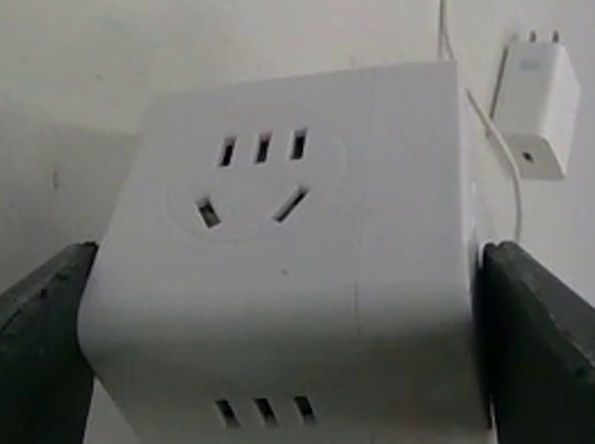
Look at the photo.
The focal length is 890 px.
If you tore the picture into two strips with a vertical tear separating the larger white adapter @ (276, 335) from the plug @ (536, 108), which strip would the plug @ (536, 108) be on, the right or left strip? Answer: Right
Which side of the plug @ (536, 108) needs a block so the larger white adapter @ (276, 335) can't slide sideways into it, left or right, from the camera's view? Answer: Left
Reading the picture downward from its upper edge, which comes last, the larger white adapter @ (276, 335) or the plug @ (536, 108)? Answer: The larger white adapter
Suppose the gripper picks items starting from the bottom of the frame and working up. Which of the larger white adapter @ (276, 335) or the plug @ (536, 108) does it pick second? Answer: The plug
